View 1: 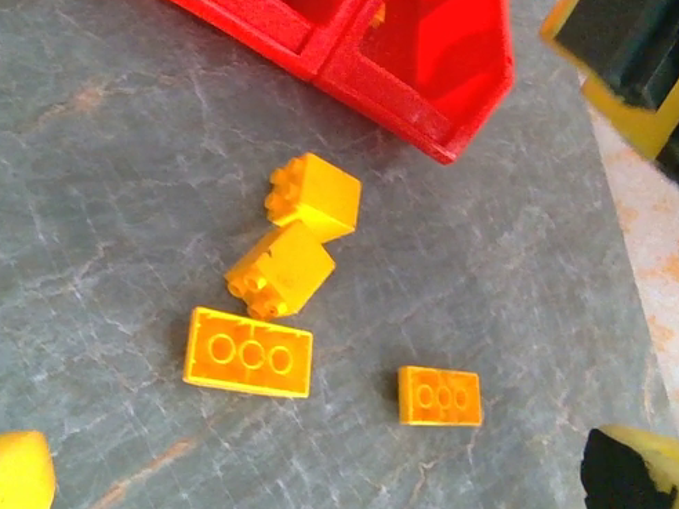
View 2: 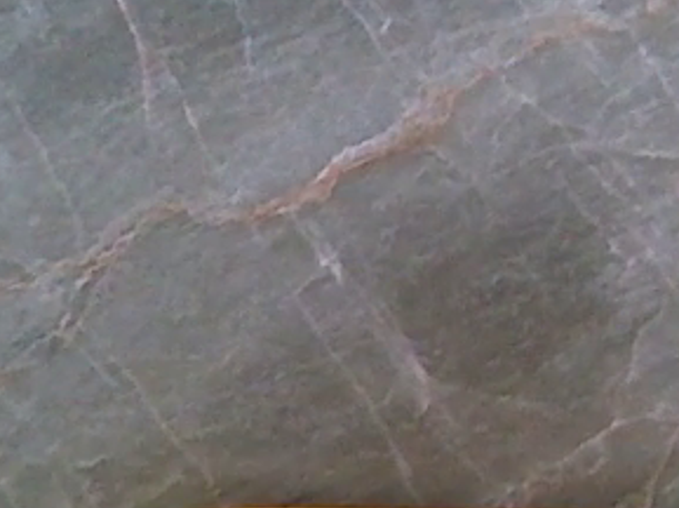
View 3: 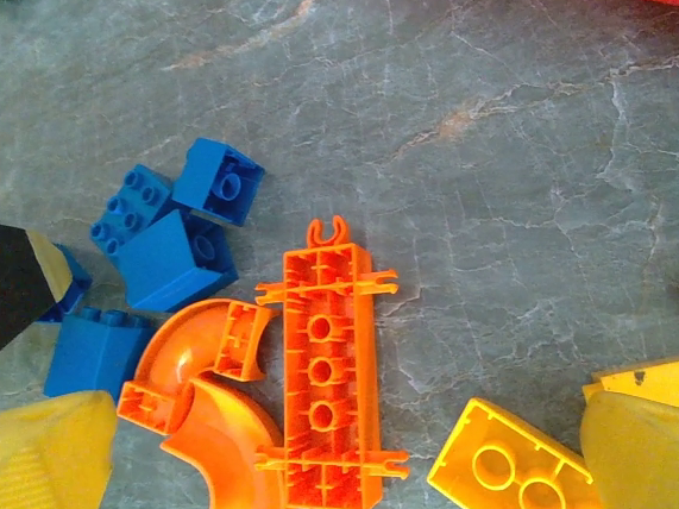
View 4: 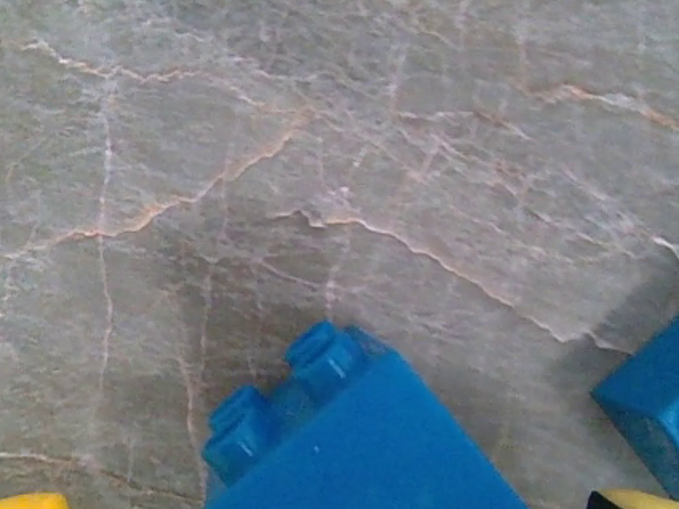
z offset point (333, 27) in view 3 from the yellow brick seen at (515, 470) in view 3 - 8.6 centimetres.
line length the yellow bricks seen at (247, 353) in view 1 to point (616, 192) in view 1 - 55.2 centimetres.
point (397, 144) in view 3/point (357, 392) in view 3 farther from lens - Point (397, 144) in view 3.
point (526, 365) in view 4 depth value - 11.4 centimetres.
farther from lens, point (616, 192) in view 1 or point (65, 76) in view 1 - Point (616, 192) in view 1.
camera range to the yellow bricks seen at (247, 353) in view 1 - 25.0 centimetres.
